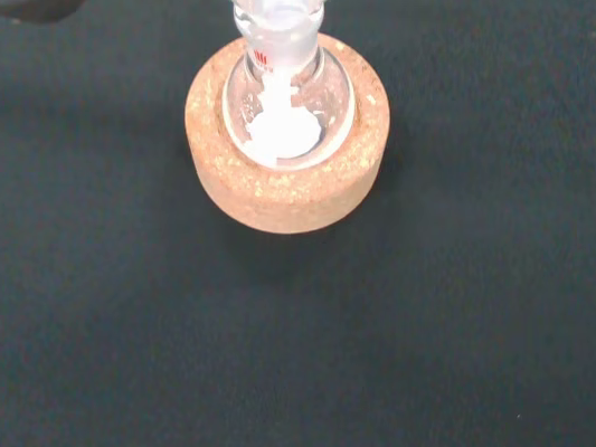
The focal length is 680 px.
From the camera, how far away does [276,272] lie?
0.871ft

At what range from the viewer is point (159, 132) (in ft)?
0.948

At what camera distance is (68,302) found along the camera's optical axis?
258mm

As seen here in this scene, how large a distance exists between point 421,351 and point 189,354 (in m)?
0.086

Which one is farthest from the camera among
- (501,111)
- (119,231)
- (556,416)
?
(501,111)

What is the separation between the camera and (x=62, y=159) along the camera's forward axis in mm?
283

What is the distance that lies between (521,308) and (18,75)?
231mm

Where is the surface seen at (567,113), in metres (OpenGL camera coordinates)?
(0.116, 0.048, -0.298)

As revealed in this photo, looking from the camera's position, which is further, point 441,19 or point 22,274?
point 441,19

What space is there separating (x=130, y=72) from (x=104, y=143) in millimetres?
37

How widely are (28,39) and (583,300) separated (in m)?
0.258

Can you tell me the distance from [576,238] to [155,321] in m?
0.168

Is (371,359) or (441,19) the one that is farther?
(441,19)

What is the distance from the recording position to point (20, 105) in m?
0.292

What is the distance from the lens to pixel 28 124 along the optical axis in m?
0.289

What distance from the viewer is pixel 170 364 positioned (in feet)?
0.821

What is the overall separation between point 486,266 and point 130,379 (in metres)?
0.142

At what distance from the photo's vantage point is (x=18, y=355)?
0.821ft

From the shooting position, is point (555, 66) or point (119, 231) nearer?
point (119, 231)

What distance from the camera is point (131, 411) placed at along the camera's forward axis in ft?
0.798

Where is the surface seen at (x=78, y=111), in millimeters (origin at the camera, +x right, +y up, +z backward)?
(-93, 48, -292)

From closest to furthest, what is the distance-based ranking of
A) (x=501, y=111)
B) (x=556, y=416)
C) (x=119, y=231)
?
1. (x=556, y=416)
2. (x=119, y=231)
3. (x=501, y=111)

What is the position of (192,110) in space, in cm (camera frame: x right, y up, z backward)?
(-3.9, 4.3, -25.6)
